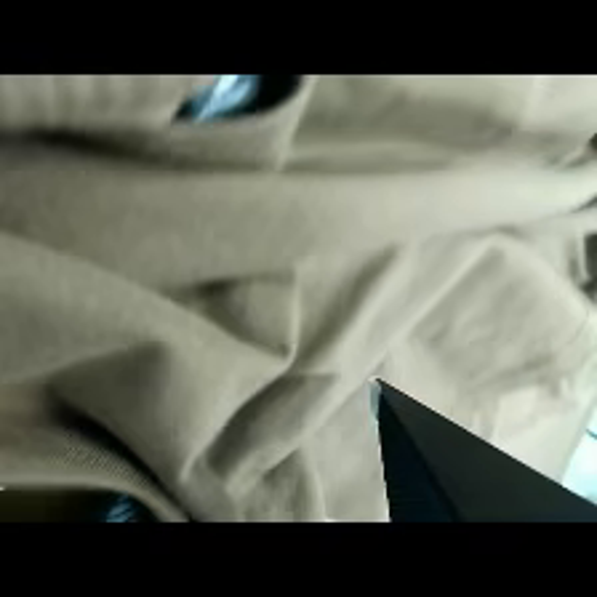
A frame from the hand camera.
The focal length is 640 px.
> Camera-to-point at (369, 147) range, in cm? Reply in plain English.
I'd estimate 18.7 cm.
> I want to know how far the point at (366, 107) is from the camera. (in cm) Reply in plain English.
17.9 cm from the camera.
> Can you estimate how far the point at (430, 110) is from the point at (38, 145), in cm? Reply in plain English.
Estimated: 12.3 cm.
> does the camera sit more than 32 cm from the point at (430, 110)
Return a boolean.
False
